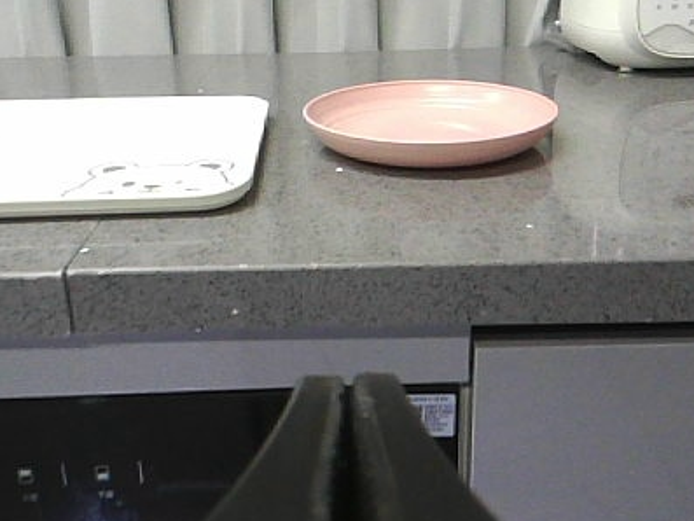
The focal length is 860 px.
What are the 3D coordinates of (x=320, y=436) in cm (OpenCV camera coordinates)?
(-0.3, 2.0, 10.2)

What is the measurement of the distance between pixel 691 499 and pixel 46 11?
890mm

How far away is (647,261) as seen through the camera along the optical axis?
18.95 inches

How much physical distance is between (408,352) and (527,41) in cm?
66.5

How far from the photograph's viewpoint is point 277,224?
542 millimetres

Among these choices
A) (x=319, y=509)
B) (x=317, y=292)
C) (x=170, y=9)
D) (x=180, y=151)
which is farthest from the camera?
(x=170, y=9)

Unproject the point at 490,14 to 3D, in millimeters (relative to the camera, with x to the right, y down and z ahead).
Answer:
(175, -301, 1054)

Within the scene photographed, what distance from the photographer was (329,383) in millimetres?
118

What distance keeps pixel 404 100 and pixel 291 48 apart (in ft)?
1.230

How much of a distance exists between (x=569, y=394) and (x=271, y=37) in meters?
0.714

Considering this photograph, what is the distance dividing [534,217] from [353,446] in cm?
45.2

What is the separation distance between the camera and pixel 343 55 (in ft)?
3.501

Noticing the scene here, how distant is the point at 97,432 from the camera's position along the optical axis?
1.800 ft

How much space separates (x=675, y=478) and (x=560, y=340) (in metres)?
0.125

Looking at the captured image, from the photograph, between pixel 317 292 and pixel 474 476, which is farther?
pixel 474 476

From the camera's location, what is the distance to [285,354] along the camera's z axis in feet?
1.722

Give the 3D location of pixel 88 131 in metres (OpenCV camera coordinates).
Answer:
(-0.217, -0.108, 0.728)

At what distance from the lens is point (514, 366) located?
1.709 ft

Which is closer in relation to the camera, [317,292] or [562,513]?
[317,292]

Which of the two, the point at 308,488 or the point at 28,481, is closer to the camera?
the point at 308,488

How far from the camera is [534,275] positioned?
1.598 feet

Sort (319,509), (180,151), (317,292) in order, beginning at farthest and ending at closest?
(180,151) > (317,292) > (319,509)

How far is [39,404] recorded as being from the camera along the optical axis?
539 millimetres
